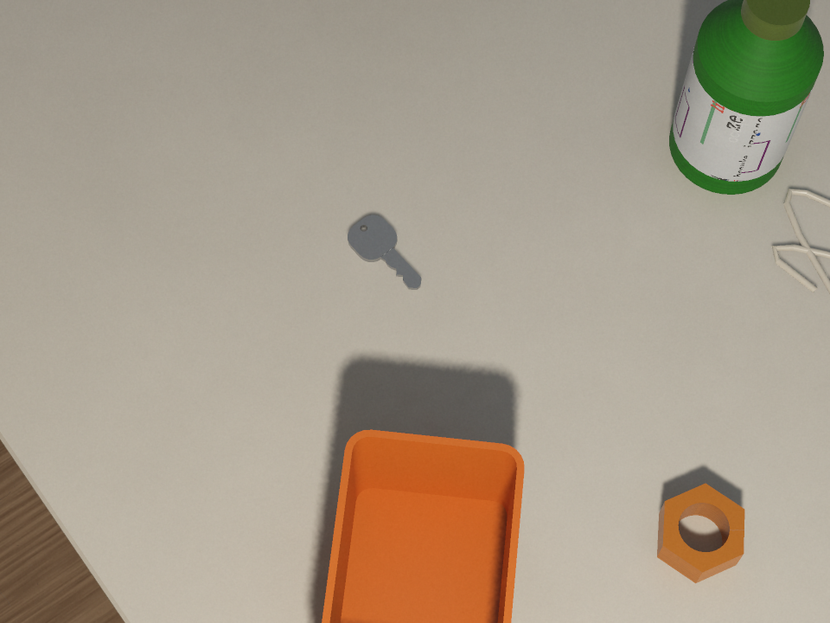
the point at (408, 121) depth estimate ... 92.1 centimeters
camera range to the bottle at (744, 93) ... 81.6 centimeters
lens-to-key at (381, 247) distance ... 88.6 centimeters
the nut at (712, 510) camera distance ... 81.9 centimeters
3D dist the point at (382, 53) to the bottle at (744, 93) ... 21.9 centimeters
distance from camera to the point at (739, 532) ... 80.7 centimeters
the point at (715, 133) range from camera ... 85.5 centimeters
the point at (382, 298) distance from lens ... 87.8 centimeters
